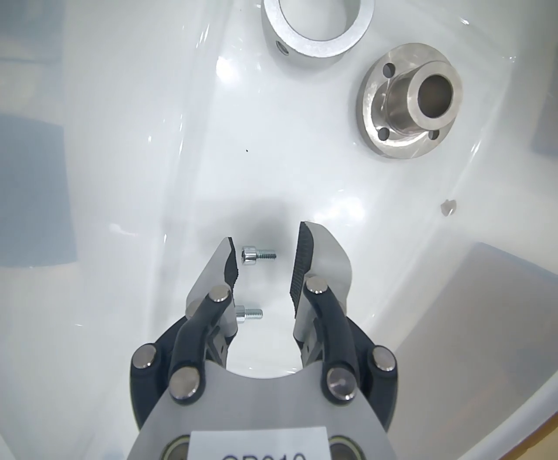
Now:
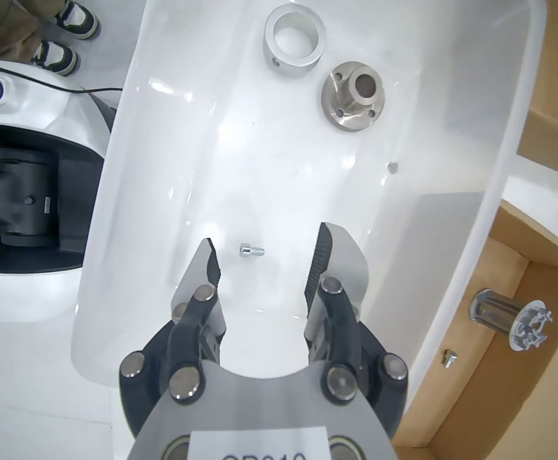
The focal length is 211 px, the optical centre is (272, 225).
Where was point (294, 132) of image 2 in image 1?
[310, 159]
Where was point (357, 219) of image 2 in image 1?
[387, 272]
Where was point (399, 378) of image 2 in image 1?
on the gripper
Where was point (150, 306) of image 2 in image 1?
hidden
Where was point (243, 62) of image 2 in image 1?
[229, 47]
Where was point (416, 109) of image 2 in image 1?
[498, 121]
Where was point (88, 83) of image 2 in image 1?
hidden
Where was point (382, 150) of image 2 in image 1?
[438, 182]
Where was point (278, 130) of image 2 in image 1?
[286, 158]
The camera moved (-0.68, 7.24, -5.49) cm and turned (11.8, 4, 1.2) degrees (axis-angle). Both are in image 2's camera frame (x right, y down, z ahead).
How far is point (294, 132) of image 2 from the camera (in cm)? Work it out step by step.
In image 1: (310, 159)
Lens distortion: small
With the camera's turn undone = (310, 159) rotated by (-11.8, -4, -1.2) degrees = (293, 204)
Parallax in y = 204 - 132 = 72 px
Pixels from centre = 204 - 225 = -21 px
Depth = (focal length * move down - pixels from centre * move ahead) / parallax = (211 * 7.24 - (-21) * (-5.49)) / 72 = (1527.64 - 115.29) / 72 = 1412.35 / 72 = 19.6 cm
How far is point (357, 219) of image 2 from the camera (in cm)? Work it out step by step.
In image 1: (387, 272)
Lens distortion: small
With the camera's turn undone = (387, 272) rotated by (-11.8, -4, -1.2) degrees = (377, 315)
Parallax in y = 315 - 219 = 96 px
Pixels from centre = 315 - 225 = 90 px
Depth = (focal length * move down - pixels from centre * move ahead) / parallax = (211 * 7.24 - 90 * (-5.49)) / 96 = (1527.64 - (-494.1)) / 96 = 2021.74 / 96 = 21.1 cm
